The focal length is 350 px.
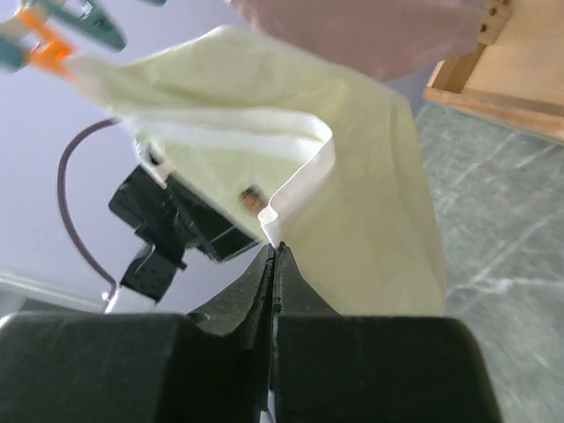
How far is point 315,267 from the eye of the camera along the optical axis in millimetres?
164

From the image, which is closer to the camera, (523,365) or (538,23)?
(523,365)

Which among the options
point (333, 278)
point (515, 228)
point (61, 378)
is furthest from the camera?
point (515, 228)

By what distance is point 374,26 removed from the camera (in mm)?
326

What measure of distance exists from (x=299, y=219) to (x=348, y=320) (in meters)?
0.12

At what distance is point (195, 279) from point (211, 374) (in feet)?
2.76

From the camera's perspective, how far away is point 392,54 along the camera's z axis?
33.1 cm

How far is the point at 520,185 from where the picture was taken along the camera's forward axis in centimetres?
36.4

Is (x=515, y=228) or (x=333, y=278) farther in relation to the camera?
(x=515, y=228)

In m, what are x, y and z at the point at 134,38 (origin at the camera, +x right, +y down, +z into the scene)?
(-0.276, -0.306, 0.612)

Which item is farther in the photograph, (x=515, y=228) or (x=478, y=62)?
(x=478, y=62)

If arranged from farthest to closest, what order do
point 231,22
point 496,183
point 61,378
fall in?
point 231,22 → point 496,183 → point 61,378

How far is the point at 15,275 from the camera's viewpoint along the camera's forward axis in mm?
829

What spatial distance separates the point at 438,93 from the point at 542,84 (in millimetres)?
135

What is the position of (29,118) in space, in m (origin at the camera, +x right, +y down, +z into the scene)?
(-0.501, -0.176, 0.661)

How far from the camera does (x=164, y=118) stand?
0.21 metres

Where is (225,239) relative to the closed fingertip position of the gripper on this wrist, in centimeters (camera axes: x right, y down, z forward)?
(-5.7, 1.0, 18.9)

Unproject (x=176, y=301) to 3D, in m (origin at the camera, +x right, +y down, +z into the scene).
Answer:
(-0.284, 0.233, 0.874)

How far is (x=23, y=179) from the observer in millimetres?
718

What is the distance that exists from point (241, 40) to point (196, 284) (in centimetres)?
71.6

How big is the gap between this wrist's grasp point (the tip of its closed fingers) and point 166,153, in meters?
0.11

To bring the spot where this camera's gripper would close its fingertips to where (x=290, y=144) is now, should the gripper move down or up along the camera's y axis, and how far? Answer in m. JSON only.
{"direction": "up", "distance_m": 0.060}

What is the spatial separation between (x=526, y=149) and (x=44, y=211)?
884 mm

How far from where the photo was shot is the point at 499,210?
1.251 ft

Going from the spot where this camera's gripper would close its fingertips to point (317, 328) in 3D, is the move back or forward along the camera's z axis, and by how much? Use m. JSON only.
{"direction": "back", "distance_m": 0.116}

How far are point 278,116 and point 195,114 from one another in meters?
0.05

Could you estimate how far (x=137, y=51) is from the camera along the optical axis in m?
0.62
